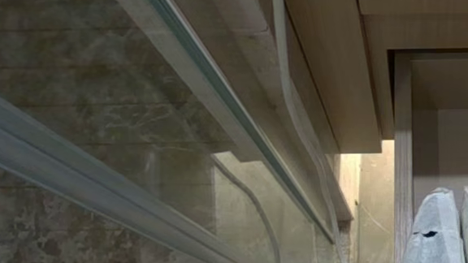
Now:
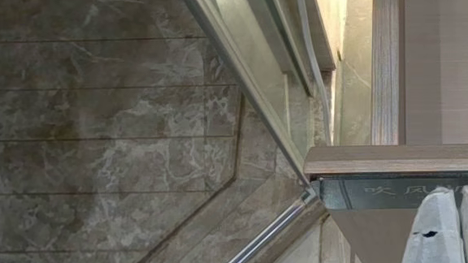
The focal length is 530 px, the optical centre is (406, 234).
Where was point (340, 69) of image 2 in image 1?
[356, 216]
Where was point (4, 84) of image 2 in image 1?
[77, 224]
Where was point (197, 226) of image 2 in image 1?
out of view
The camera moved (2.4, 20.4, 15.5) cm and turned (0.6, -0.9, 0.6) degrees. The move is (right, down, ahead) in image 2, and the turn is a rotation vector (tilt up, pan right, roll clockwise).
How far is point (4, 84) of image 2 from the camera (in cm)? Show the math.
Same point in image 1: (77, 224)
Lens distortion: small
With the camera's turn undone = (77, 224) rotated by (-0.6, 0.9, -0.6) degrees = (88, 233)
Shift in y = 233 - 84 = 149 px
Pixels from centre = 233 - 234 = -1 px
Depth = (focal length * move down - pixels from centre * move ahead) / shift = (530 * 20.4 - (-1) * 15.5) / 149 = (10812 - (-15.5)) / 149 = 10827.5 / 149 = 72.7 cm
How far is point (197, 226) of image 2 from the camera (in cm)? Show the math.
Same point in image 1: out of view, so can't triangulate
Estimated depth ~ 66.5 cm
